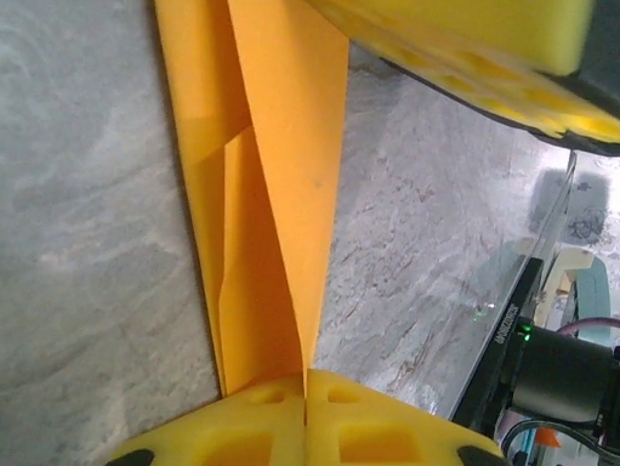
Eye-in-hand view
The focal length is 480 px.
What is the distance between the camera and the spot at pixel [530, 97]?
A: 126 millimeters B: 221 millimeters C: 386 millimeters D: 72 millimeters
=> D
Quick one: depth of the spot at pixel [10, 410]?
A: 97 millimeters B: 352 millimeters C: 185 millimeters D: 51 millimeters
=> D
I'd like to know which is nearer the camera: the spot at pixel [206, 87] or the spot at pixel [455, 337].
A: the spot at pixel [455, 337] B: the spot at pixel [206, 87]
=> B
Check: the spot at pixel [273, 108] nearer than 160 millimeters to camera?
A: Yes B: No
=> A
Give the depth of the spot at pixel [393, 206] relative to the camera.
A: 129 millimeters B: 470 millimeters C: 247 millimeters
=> A
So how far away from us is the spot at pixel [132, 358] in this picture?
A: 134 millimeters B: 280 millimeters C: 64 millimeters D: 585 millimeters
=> C
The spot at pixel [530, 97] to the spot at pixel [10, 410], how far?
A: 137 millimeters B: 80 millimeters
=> B
